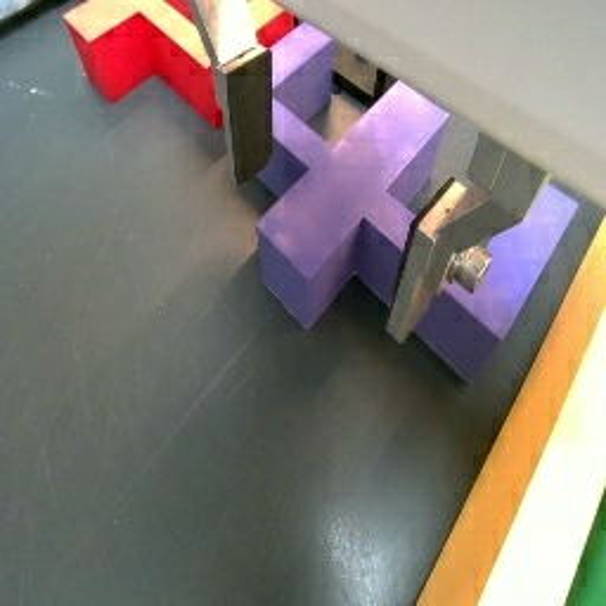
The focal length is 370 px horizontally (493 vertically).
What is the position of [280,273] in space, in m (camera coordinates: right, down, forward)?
(-0.006, -0.010, 0.157)

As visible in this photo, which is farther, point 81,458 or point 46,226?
point 46,226

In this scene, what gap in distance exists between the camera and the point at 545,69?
5.5 centimetres

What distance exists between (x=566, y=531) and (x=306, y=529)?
80mm

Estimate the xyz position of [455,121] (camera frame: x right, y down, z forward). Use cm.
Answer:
(9.7, -8.4, 22.3)

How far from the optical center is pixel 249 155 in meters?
0.164

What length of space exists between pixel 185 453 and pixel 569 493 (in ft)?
0.404

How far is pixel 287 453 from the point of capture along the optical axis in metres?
0.145

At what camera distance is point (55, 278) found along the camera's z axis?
7.00 inches

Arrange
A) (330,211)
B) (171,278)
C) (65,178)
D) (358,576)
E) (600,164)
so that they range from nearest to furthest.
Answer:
(600,164) < (358,576) < (330,211) < (171,278) < (65,178)

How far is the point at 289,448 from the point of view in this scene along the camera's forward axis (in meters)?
0.146

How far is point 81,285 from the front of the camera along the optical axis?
17.6cm

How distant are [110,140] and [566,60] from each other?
8.87 inches

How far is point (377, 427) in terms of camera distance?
0.149 meters

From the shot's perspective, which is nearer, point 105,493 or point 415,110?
point 105,493

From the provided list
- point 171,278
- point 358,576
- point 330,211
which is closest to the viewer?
point 358,576

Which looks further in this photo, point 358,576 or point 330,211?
point 330,211

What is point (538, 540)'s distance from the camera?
0.274 feet

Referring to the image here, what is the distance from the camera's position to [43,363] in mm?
160

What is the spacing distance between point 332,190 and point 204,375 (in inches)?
3.17

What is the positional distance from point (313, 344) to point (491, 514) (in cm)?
8.3

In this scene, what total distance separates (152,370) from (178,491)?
41 millimetres

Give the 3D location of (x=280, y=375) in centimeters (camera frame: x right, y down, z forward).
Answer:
(-0.7, 2.2, 15.8)
